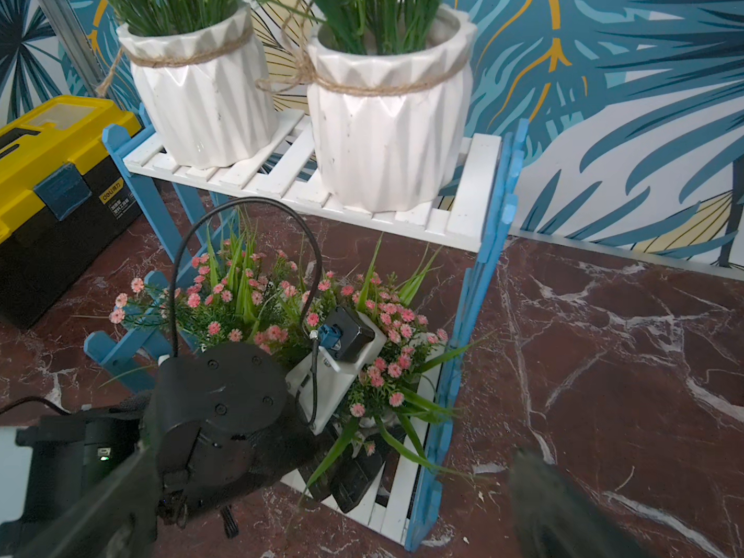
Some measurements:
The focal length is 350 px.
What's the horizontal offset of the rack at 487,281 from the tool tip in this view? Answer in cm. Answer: Right 9.4 cm.
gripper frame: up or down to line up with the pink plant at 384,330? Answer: Down.
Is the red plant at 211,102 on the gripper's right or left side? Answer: Left.
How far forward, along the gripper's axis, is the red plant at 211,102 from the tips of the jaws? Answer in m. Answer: Around 0.181 m.
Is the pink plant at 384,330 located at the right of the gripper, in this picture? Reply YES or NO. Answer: YES.
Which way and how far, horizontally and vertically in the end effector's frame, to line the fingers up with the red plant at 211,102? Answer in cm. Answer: Left 7.8 cm / up 7.5 cm.
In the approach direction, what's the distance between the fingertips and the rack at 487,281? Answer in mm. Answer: Around 126 mm.
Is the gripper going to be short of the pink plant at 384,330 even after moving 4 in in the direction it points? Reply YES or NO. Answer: YES.
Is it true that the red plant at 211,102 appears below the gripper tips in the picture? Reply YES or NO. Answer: NO.
